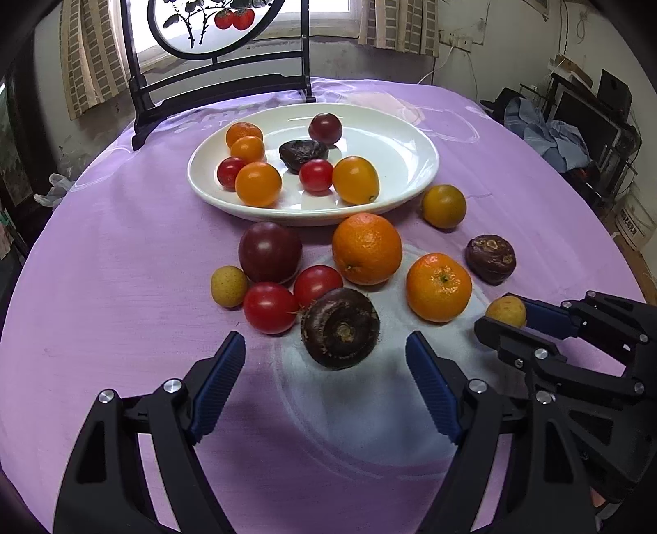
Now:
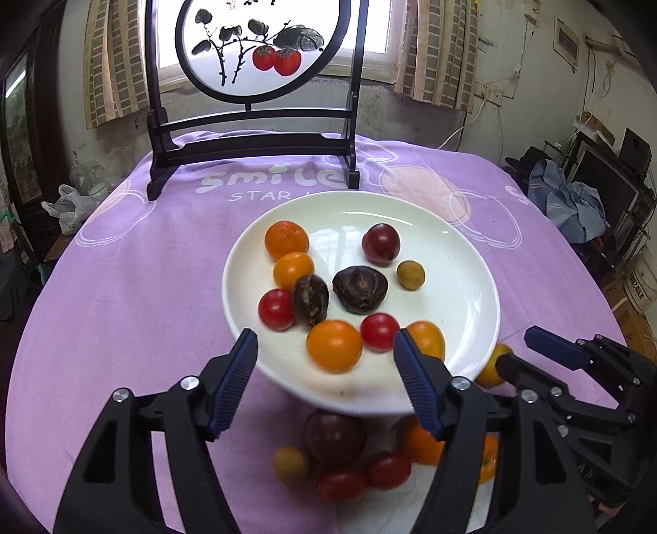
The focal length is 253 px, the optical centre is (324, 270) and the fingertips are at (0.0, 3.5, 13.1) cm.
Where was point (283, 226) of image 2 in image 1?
[240, 123]
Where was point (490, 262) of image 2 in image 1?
[441, 148]
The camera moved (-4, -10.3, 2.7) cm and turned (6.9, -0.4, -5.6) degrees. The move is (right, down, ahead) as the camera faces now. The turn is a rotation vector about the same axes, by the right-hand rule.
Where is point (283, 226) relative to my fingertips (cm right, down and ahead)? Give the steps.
Match in image 1: (240, 123)
Lens distortion: too large to triangulate
Estimated depth ≈ 23.6 cm
Right of the camera = (x − centre x) × depth / focal length = (283 − 324) × 23.6 / 253 = -3.8 cm
Down from the camera = (y − centre y) × depth / focal length = (226 − 270) × 23.6 / 253 = -4.1 cm
From the fingertips = (right, down, depth) − fingertips = (-3.8, -4.1, 23.6) − (0.0, 3.5, 13.1) = (-3.8, -7.6, 10.5) cm
Between the fingers? no
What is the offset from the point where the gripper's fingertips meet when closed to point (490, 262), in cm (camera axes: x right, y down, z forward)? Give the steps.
Match in image 1: (441, 148)
Lens distortion: too large to triangulate
Estimated depth ≈ 28.1 cm
Right of the camera ≈ 21.7 cm
Down from the camera ≈ -1.1 cm
From the fingertips = (right, down, depth) − fingertips = (21.7, -1.1, 28.1) − (0.0, 3.5, 13.1) = (21.7, -4.6, 15.0) cm
Between the fingers? no
